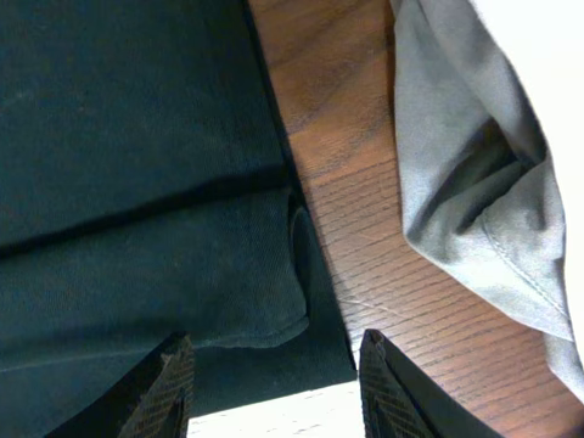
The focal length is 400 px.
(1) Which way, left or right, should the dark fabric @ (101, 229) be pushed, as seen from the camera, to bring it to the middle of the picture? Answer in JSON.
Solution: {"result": "right"}
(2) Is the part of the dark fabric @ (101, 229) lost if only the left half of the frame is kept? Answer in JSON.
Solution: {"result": "no"}
